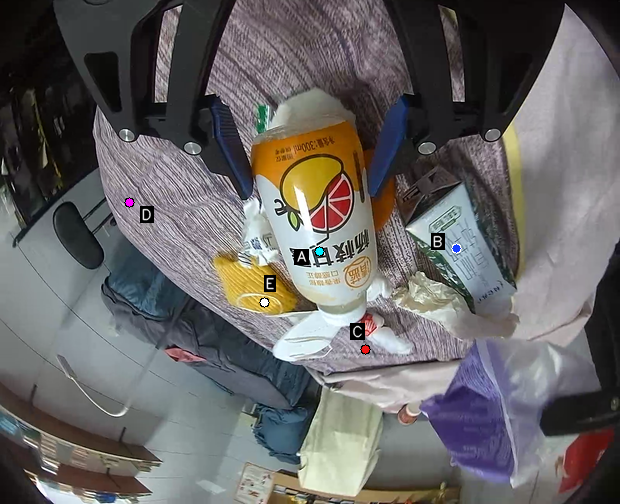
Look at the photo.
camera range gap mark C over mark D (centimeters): 19
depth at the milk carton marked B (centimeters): 13
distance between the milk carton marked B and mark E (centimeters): 21
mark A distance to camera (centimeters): 12
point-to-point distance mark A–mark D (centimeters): 25
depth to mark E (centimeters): 27
